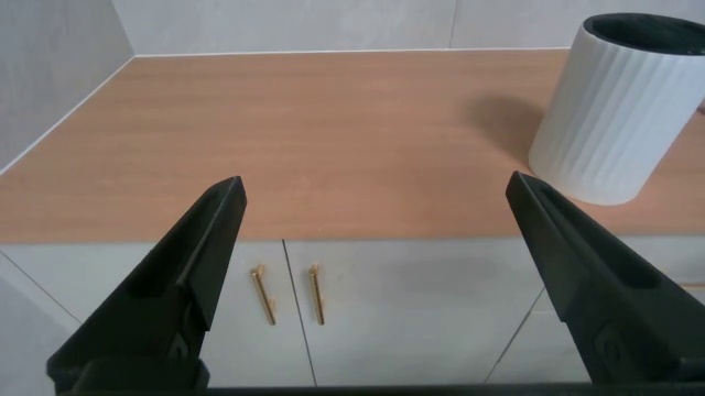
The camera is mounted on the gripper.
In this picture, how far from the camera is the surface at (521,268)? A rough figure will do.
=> Measured from the camera, the surface at (521,268) is 53 cm away.
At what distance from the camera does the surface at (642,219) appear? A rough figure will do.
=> From the lens, the surface at (642,219) is about 46 cm away.
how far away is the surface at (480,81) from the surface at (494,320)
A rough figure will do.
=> As the crow flies, the surface at (494,320) to the surface at (480,81) is 49 cm.
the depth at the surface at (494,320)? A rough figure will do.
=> The z-distance from the camera to the surface at (494,320) is 65 cm.
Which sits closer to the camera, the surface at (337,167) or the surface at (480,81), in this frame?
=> Looking at the surface at (337,167) and the surface at (480,81), what sits nearer the lens is the surface at (337,167).
